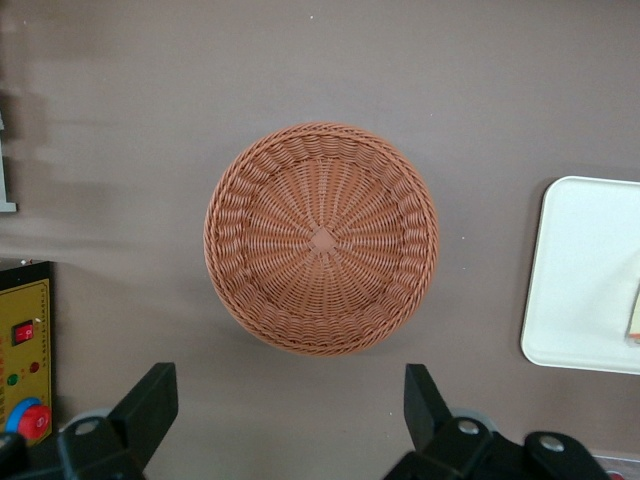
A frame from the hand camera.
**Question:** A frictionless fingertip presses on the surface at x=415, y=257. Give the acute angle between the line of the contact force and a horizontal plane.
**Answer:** 32 deg.

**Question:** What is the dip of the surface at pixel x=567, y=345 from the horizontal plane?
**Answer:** 0 deg.

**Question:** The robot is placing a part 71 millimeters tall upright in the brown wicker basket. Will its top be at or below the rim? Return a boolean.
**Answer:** False

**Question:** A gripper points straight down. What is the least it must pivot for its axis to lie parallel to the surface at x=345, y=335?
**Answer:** 36 deg.

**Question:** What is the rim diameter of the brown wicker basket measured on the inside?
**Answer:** 273 millimeters.

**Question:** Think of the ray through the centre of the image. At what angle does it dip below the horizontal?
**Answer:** 84 deg.

